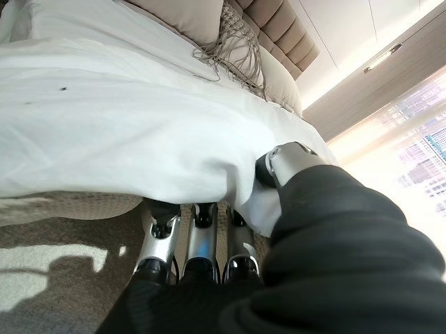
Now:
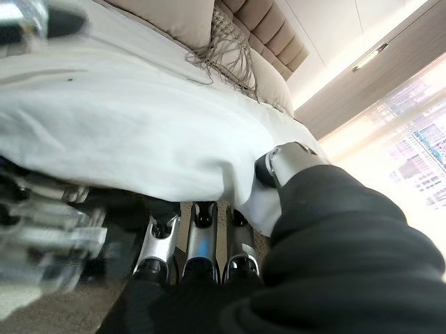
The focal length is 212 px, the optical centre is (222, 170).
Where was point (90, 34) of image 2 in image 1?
[92, 25]
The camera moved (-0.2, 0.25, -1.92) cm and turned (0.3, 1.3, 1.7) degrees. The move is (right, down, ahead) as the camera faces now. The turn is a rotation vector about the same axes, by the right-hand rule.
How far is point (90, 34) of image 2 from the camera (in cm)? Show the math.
Same point in image 1: (92, 25)
Lens distortion: small
Without the rotation = (92, 25) rotated by (-0.3, -1.3, -1.7) degrees = (81, 29)
Parallax in x = 81 - 90 = -9 px, too small to triangulate
Depth ≈ 43.5 cm
